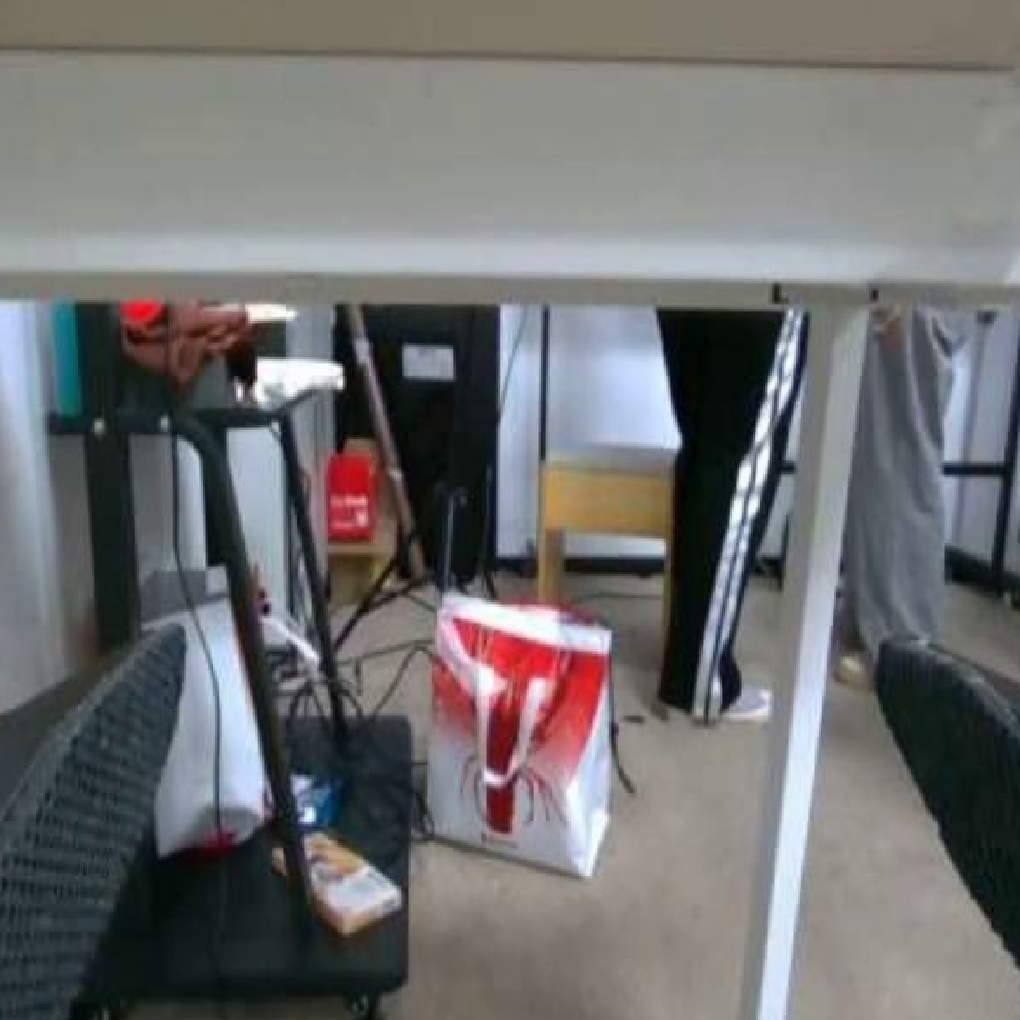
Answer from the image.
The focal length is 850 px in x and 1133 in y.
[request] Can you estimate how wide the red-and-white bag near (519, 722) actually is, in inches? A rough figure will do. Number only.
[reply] 11
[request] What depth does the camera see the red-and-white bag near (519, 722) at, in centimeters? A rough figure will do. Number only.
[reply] 132
